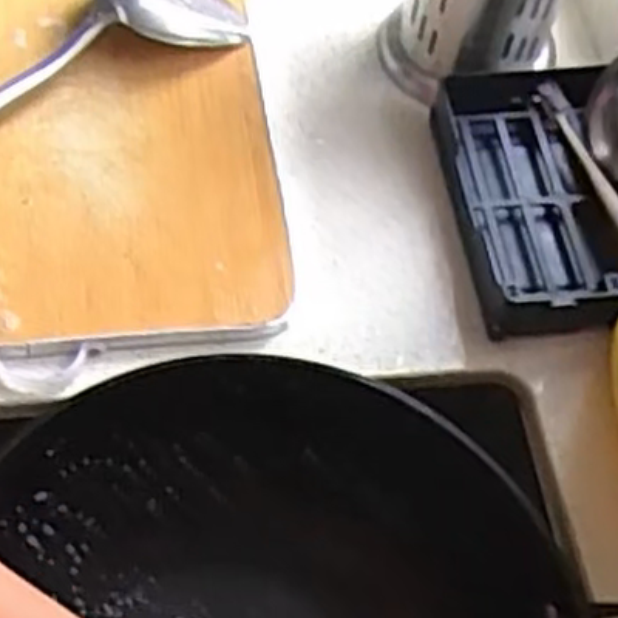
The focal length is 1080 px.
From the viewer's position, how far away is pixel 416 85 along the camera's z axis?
77.9 centimetres

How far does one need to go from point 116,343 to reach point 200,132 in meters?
0.169

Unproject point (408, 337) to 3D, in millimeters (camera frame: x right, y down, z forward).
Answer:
(58, 18, 661)

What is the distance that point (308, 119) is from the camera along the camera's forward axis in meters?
0.757

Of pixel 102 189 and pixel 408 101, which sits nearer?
pixel 102 189

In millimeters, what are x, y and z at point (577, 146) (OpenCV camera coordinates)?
(171, -105, 738)

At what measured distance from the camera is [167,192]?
26.94 inches

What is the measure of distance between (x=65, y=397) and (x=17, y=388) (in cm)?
2.9

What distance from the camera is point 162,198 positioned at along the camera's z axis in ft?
2.236

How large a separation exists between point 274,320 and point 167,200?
110 mm

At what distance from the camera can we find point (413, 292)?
0.675m

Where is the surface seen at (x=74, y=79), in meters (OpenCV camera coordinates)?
(-0.160, -0.156, 0.733)

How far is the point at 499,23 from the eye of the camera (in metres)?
0.720

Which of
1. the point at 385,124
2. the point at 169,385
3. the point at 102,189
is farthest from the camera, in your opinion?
the point at 385,124

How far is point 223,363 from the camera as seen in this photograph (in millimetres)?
611

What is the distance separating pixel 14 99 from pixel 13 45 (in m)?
0.059

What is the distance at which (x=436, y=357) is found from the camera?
65.7cm

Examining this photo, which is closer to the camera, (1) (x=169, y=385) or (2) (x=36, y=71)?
(1) (x=169, y=385)

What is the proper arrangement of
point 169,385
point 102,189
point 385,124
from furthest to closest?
point 385,124 > point 102,189 > point 169,385

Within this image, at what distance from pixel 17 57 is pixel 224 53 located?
0.144 m

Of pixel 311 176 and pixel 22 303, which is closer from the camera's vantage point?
pixel 22 303

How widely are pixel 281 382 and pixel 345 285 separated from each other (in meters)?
0.089

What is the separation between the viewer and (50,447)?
59.0cm
